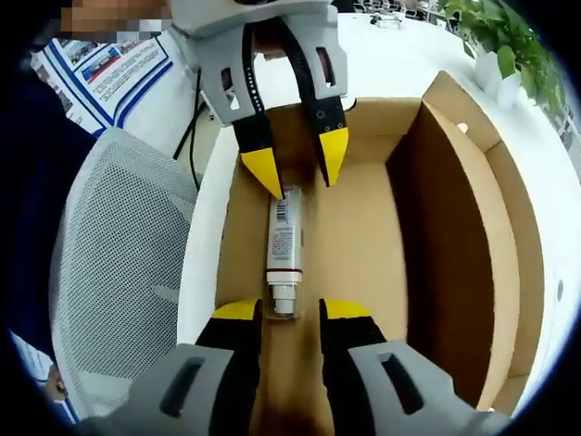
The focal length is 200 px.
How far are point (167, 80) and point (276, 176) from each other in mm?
2066

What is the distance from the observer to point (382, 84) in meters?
0.26

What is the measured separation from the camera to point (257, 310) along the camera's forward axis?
0.09m

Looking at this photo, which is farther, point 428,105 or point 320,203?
point 320,203

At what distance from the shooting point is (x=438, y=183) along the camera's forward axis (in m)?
0.12

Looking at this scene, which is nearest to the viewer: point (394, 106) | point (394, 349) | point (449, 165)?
point (394, 349)

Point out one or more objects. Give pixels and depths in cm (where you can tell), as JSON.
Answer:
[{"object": "box", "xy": [363, 246], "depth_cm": 16.7}, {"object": "tube", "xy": [284, 246], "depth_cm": 15.5}, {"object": "mesh chair", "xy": [112, 273]}]

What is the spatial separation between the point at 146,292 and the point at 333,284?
0.756 feet

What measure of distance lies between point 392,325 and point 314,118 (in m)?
0.17

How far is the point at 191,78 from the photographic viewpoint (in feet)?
4.68

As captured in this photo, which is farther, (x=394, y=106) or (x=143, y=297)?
(x=143, y=297)

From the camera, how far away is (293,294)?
0.14 metres

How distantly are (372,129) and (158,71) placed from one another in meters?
2.05

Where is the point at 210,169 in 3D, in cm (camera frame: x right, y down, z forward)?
(-11.5, -6.9, 25.8)

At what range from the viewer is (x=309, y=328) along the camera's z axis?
0.15 metres

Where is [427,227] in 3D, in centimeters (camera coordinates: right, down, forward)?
(11.5, 0.8, 13.5)

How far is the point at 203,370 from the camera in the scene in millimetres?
43

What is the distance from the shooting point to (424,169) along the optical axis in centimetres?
13.4
